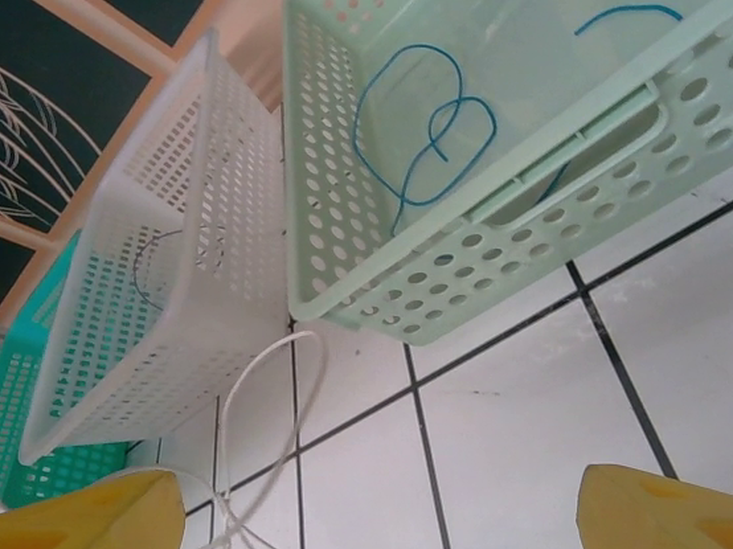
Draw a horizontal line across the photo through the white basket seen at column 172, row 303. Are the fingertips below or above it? below
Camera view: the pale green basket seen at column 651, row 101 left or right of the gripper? right
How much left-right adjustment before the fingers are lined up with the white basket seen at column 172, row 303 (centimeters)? left by 11.1 centimeters
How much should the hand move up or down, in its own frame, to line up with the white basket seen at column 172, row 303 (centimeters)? down by 5.7 centimeters
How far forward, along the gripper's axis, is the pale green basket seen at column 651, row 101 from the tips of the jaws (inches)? about 3.8 inches
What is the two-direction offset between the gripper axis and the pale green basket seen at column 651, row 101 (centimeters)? right by 8.2 centimeters; up by 5.7 centimeters
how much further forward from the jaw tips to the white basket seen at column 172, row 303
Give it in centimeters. about 18.9 centimeters
